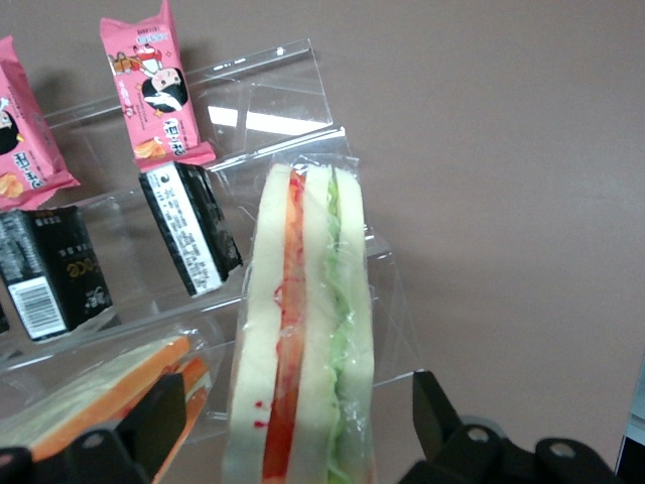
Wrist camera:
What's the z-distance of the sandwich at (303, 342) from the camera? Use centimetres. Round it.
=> about 14cm
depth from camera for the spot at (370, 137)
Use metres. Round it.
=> about 0.35m
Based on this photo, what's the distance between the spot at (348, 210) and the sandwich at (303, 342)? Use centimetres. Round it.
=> about 7cm
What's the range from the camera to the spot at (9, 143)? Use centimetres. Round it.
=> about 27cm
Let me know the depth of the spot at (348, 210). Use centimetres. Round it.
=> about 19cm
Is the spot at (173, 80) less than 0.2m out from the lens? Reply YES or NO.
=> NO
